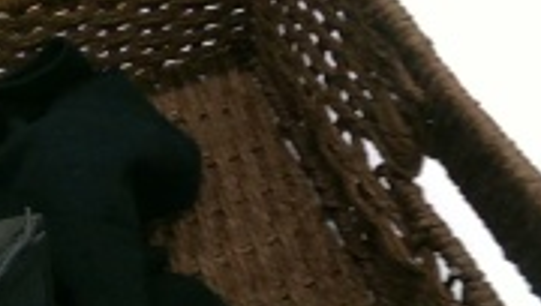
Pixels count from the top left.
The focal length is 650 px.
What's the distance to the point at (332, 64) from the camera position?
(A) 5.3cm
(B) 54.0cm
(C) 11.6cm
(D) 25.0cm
(D)
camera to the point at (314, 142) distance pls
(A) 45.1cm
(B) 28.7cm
(B)
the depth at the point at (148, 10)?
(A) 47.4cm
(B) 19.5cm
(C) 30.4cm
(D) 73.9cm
(C)
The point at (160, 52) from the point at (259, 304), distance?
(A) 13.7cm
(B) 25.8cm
(A)
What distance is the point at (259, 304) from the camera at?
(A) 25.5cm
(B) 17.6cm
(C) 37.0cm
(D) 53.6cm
(A)
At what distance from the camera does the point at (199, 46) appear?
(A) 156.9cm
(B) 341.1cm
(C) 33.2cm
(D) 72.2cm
(C)
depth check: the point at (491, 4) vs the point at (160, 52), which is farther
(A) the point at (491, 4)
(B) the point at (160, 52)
(A)
